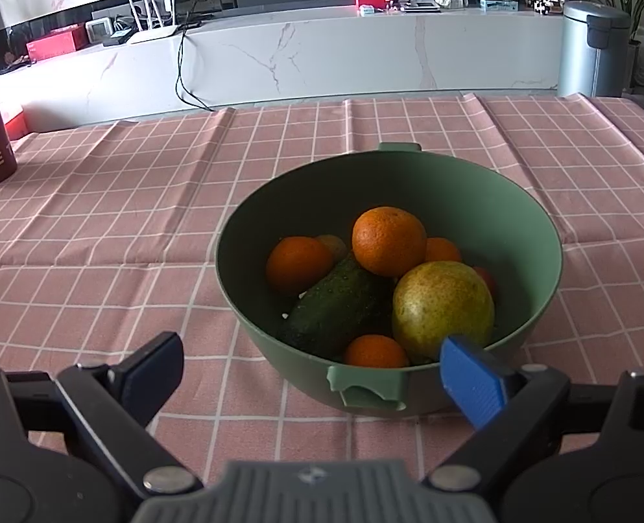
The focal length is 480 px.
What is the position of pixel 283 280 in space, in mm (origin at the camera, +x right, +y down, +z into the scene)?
(-24, 12, 304)

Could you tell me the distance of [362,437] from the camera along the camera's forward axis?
257 millimetres

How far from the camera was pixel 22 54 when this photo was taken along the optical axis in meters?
1.86

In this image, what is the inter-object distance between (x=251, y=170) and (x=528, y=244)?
1.035ft

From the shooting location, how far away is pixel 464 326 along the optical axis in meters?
0.25

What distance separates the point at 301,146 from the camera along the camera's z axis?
0.54 metres

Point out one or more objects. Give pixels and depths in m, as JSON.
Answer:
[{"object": "green bowl", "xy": [369, 185], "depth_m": 0.348}, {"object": "yellow-green pear-like fruit", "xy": [441, 309], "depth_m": 0.249}, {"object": "pink checked tabletop", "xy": [126, 234], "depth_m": 0.428}, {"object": "cucumber", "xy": [336, 313], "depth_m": 0.264}]

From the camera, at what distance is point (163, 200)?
1.551 ft

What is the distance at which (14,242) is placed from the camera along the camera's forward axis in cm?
43.7

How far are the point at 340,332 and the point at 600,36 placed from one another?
1.51m

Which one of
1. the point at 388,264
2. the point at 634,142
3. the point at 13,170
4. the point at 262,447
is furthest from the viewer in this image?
the point at 13,170

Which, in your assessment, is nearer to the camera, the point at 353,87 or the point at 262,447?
the point at 262,447

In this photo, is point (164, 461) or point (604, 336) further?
point (604, 336)

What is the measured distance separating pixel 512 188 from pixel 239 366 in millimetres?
207

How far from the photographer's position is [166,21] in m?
1.75

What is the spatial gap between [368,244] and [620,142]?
16.29 inches

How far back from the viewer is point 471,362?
0.354 feet

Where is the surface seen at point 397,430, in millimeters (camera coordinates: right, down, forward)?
(42, 95, 258)
